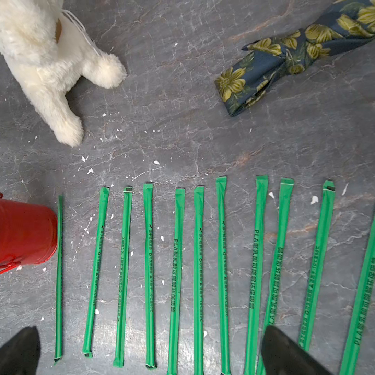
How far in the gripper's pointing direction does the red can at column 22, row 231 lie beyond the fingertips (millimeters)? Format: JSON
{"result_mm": 201}

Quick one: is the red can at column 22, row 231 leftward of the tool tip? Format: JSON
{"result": true}

